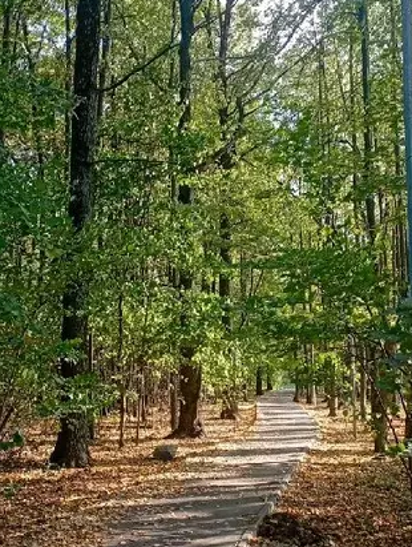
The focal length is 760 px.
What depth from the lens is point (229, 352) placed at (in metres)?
20.1

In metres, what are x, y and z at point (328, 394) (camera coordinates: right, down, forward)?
(5.34, 5.27, 33.13)

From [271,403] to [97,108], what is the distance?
106 ft

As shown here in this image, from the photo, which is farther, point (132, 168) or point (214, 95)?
point (214, 95)

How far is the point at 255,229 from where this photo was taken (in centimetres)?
2123

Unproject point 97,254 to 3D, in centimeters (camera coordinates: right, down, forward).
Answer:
(-175, -30, 1222)

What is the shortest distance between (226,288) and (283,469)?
9.20 metres

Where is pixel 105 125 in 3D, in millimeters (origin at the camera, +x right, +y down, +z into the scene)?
(-2391, -3498, 18192)

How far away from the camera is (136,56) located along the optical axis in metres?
21.6

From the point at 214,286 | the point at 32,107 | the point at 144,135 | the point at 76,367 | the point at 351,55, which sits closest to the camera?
the point at 32,107

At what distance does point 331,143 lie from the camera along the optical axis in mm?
12163

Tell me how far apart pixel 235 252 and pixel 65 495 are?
12.3 meters

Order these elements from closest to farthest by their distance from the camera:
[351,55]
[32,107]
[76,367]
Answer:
[32,107] → [76,367] → [351,55]

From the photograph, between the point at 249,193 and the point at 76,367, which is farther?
the point at 249,193

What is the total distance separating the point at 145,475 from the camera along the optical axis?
14490mm

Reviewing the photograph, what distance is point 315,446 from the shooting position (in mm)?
21101

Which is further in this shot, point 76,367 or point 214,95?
point 214,95

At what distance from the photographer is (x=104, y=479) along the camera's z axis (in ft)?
45.2

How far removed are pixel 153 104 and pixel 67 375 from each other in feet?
23.7

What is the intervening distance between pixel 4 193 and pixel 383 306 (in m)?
4.94

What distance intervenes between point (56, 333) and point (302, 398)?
4310 centimetres

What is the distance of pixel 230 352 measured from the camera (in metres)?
20.3

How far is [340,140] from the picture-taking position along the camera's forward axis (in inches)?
503
